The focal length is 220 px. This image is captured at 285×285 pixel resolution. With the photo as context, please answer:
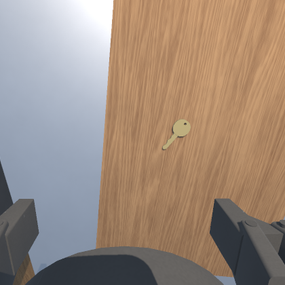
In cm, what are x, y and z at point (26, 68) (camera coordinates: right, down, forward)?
(-16.5, -10.5, 30.1)

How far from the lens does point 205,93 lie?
1.085 ft

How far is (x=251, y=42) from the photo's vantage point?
0.314 metres

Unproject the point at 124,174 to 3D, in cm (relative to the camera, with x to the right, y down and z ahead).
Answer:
(-3.1, 5.5, 36.2)

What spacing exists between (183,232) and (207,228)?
0.145 feet

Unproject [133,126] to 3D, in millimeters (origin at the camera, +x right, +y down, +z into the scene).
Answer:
(-15, -24, 338)

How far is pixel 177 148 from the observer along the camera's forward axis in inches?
13.94

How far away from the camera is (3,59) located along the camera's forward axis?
29.5 cm

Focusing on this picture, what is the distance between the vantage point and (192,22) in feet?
0.987

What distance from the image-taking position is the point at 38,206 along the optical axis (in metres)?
0.371

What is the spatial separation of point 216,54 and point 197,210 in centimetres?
25.5

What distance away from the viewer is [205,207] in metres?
0.393

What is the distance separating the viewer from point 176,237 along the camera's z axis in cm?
41.0

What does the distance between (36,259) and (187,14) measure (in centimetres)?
49.6

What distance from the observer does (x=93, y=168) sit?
0.355 meters
